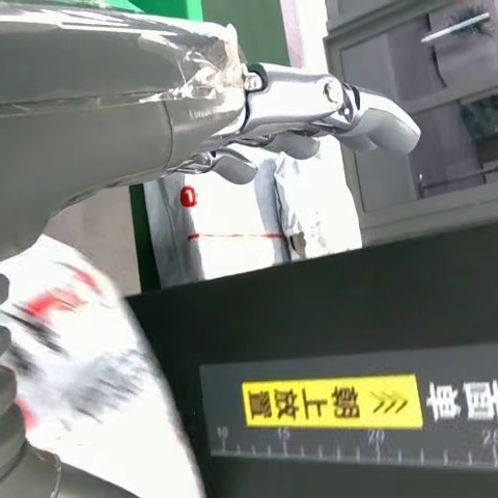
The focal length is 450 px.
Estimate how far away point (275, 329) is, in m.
0.225
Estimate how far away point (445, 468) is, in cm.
18.2
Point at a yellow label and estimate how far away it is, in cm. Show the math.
Pixel: (352, 402)
Endpoints: (332, 379), (332, 427)
Size in the image = 427 − 379 = 48 px
True size ≈ 2.3 cm
Depth = focal length × true size ÷ size in the image = 450 × 2.3 ÷ 48 = 21.6 cm
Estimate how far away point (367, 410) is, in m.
0.200
